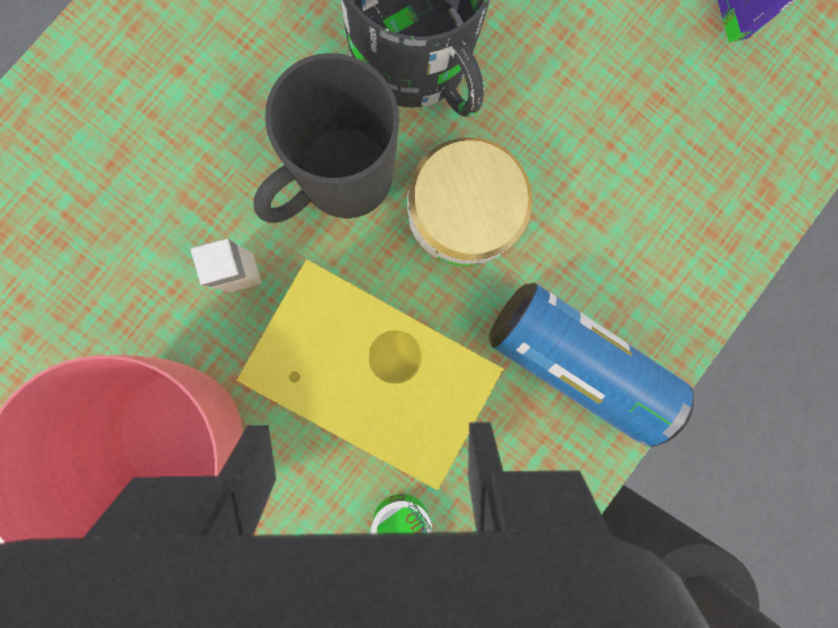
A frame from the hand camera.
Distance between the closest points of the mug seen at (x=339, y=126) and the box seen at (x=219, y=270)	2.2 centimetres
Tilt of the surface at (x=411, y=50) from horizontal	90 deg
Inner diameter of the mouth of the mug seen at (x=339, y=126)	6.7 centimetres
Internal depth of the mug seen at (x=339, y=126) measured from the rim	8.5 centimetres
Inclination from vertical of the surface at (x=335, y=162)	90 deg
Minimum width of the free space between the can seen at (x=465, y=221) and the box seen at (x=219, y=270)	11.4 centimetres
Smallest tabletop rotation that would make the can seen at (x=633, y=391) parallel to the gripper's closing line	34 deg
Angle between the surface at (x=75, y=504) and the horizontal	80 deg
